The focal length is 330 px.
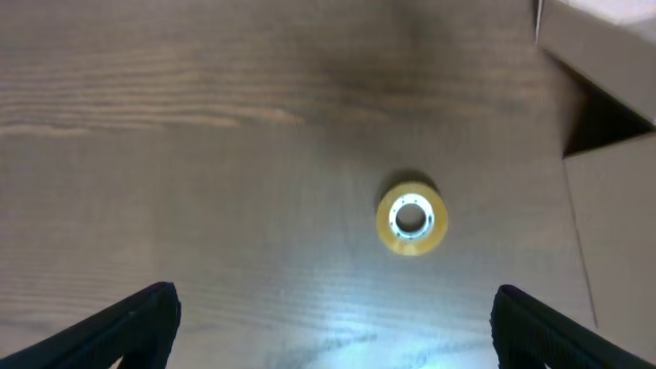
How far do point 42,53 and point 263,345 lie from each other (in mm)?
369

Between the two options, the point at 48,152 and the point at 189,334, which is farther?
the point at 48,152

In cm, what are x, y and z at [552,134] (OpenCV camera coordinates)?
(17.8, -4.0, 26.4)

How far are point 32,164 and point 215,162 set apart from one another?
0.201 meters

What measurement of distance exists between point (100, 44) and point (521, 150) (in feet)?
1.332

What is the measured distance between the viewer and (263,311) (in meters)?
0.292

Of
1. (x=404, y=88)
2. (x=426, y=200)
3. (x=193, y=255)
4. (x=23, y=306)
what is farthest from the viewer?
(x=23, y=306)

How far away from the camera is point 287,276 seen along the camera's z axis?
11.42 inches

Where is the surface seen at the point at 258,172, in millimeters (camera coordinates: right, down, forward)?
(-64, -11, 299)

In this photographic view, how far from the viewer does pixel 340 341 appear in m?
0.280

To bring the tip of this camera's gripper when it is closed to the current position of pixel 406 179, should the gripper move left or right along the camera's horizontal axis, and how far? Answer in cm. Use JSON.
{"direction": "right", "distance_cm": 6.4}

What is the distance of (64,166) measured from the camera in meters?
0.329

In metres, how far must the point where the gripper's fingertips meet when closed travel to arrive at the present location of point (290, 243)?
0.200

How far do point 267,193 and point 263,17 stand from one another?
162mm

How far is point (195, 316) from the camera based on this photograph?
0.987ft

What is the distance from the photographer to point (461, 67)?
0.277 metres

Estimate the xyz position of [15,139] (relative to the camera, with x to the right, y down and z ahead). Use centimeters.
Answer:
(-32.5, -4.7, 34.0)

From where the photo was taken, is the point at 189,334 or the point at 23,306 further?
the point at 23,306

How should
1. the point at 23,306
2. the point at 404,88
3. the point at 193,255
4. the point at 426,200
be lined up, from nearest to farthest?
the point at 426,200 → the point at 404,88 → the point at 193,255 → the point at 23,306

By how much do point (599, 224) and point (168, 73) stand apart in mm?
381

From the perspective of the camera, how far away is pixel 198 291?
301 mm

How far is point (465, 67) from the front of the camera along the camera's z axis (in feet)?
0.907

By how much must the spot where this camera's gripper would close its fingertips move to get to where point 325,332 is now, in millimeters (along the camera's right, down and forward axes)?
(-4, 92, 187)

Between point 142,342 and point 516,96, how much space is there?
0.294 meters

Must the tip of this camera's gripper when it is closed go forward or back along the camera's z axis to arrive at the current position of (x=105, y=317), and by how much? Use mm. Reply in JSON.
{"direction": "back", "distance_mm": 24}

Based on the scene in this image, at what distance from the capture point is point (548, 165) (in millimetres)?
263

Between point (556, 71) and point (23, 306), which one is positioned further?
point (23, 306)
